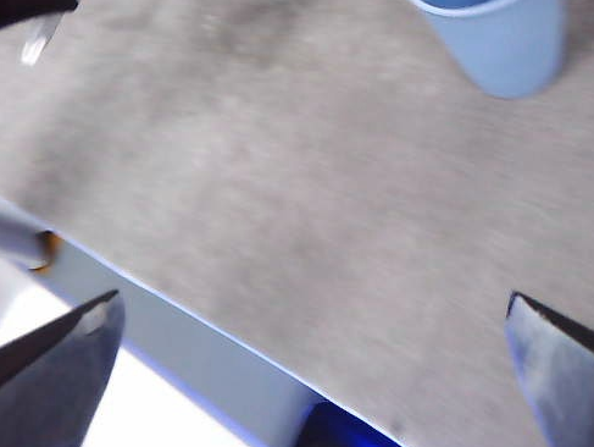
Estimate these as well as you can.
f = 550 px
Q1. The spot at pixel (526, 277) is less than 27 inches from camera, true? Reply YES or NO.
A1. YES

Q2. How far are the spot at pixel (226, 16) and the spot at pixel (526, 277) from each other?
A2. 14.3 inches

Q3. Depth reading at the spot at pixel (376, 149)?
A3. 15.4 inches

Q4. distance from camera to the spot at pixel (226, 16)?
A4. 20.4 inches

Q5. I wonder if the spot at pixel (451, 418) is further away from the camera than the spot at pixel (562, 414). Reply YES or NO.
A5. YES

